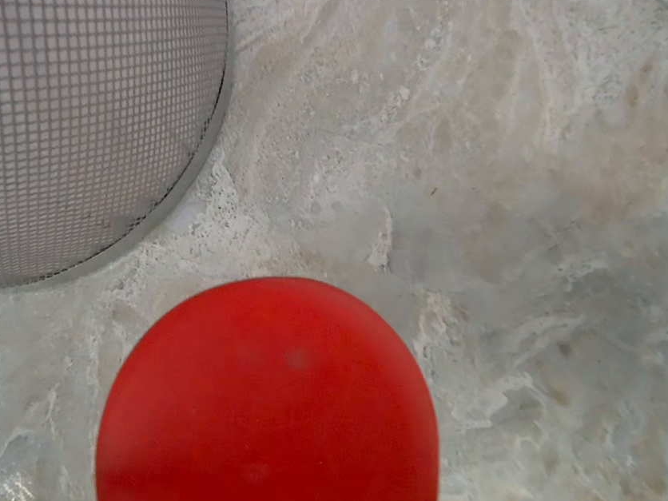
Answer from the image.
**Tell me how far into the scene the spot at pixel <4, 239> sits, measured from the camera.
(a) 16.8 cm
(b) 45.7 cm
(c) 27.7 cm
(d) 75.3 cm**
(a)

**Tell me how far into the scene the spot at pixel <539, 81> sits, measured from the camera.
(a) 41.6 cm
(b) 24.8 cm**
(b)

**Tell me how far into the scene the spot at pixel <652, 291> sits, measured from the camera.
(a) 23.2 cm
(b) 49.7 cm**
(a)

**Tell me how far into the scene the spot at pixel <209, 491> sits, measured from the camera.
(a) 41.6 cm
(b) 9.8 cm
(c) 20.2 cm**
(b)

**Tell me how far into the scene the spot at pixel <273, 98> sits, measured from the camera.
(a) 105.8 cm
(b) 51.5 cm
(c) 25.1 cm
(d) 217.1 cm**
(c)

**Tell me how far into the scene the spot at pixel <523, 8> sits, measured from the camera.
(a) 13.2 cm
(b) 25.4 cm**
(b)

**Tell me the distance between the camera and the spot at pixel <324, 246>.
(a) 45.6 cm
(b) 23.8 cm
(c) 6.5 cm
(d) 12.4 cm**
(b)

